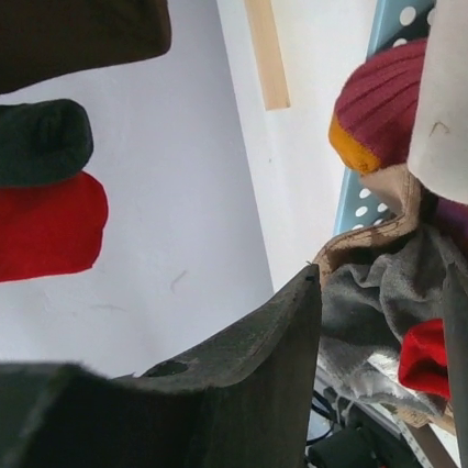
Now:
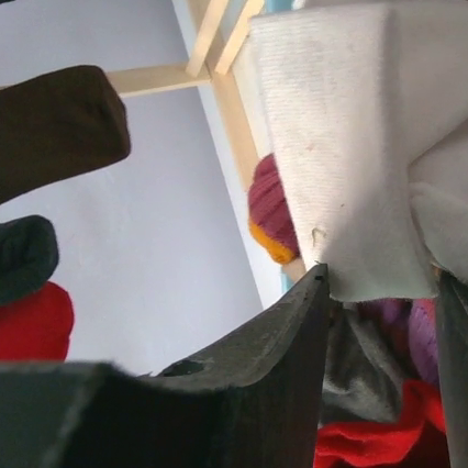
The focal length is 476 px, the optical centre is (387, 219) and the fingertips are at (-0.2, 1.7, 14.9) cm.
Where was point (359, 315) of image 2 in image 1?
[440, 231]
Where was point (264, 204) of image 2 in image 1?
[359, 108]
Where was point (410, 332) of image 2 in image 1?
out of view
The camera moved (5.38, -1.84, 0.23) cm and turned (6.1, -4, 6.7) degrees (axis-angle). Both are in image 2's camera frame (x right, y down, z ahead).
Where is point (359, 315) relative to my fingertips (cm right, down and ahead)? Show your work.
In image 1: (440, 231)
Lens distortion: small
Without the rotation = (440, 231) rotated by (-6.1, 4, -6.7) degrees = (479, 274)
Parallax in x = 479 - 359 = 120 px
Pixels from centre = 479 - 387 = 92 px
Depth = (focal length · move right - pixels from centre · move ahead) / parallax = (476 · 5.38 - 92 · 0.23) / 120 = (2560.88 - 21.16) / 120 = 2539.72 / 120 = 21.2 cm
Right of the camera = (x - centre x) · depth / focal length = (359 - 387) · 21.2 / 476 = -1.2 cm
Down from the camera = (y - centre y) · depth / focal length = (315 - 219) · 21.2 / 476 = 4.3 cm
Offset = (right, down, depth) - fingertips = (-1.2, 4.3, 21.2) - (-0.2, 1.7, 14.9) = (-1.0, 2.6, 6.3) cm
If I closed now, would that point be between the fingertips? no
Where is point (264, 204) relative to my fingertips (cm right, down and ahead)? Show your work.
In image 1: (359, 108)
Lens distortion: small
Without the rotation = (359, 108) rotated by (-6.1, 4, -6.7) degrees = (383, 162)
Parallax in x = 383 - 264 = 119 px
Pixels from centre = 383 - 387 = -4 px
Depth = (focal length · move right - pixels from centre · move ahead) / parallax = (476 · 5.38 - (-4) · 0.23) / 119 = (2560.88 - (-0.92)) / 119 = 2561.8 / 119 = 21.5 cm
Right of the camera = (x - centre x) · depth / focal length = (264 - 387) · 21.5 / 476 = -5.6 cm
Down from the camera = (y - centre y) · depth / focal length = (204 - 219) · 21.5 / 476 = -0.7 cm
Offset = (right, down, depth) - fingertips = (-5.6, -0.7, 21.5) - (-0.2, 1.7, 14.9) = (-5.4, -2.4, 6.6) cm
If I closed now, would that point be between the fingertips? no
